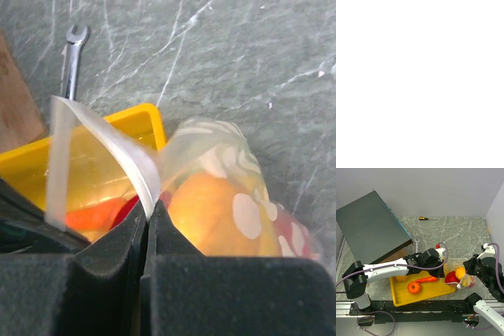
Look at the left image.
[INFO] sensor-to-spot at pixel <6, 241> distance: 18.6 cm
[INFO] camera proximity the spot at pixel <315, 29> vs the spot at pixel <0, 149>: the spot at pixel <315, 29>
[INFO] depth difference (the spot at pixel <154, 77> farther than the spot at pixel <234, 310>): 43.8 cm
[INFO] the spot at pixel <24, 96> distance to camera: 52.4 cm
